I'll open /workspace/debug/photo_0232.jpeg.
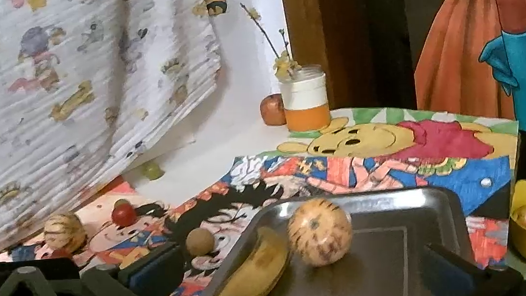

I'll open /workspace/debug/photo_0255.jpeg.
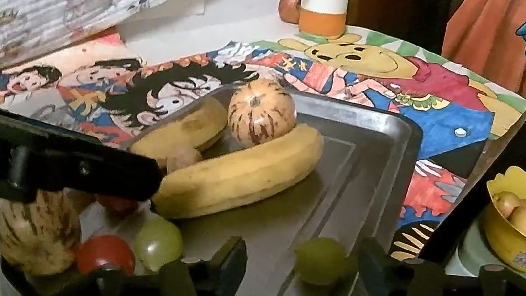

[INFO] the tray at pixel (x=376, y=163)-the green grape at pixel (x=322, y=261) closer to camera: the green grape
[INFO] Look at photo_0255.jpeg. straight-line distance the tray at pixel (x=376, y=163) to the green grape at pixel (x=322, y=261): 123 mm
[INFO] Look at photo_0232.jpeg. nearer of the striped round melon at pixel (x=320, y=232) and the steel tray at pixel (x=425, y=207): the striped round melon
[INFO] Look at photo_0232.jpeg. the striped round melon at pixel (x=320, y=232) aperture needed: 54 mm
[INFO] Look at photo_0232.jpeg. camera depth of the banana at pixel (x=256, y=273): 262 mm
